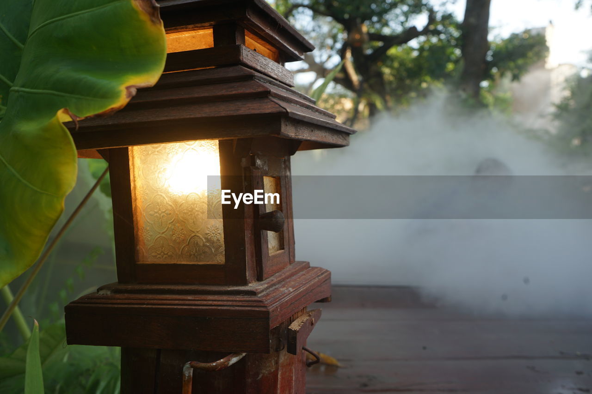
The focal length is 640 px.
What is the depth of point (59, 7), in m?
0.546
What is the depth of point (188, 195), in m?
0.695
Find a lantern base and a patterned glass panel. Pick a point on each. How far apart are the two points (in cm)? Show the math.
Lantern base: at (196, 313), depth ~ 65.6 cm
Patterned glass panel: at (177, 202), depth ~ 69.7 cm
Difference in the image plane ~ 11.6 cm
Depth difference = 69.7 - 65.6 = 4.1 cm
Straight-line distance = sqrt(difference in the image plane**2 + depth difference**2) = sqrt(11.6**2 + 4.1**2) = 12.3 cm
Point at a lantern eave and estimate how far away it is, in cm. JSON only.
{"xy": [213, 112], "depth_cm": 61.6}
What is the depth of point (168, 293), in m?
0.687
